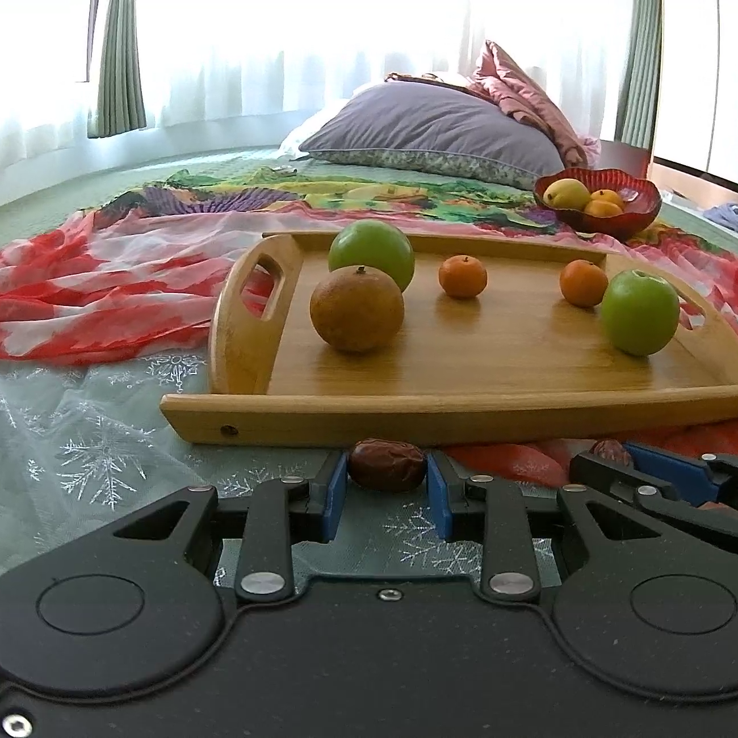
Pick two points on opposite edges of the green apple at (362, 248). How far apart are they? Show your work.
Actual span ≈ 5.5 cm
Endpoints: (333, 239), (414, 264)
Span in the image = sqrt((414 - 333)^2 + (264 - 239)^2) = 85 px
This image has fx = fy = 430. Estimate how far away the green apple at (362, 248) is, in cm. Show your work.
Depth = focal length * actual span / span in the image = 430 * 5.5 / 85 = 27.8 cm
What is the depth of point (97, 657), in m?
0.035
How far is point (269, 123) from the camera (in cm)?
143.1
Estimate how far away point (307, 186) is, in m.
0.617
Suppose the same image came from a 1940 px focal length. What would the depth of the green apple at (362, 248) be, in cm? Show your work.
Depth = focal length * actual span / span in the image = 1940 * 5.5 / 85 = 125.5 cm
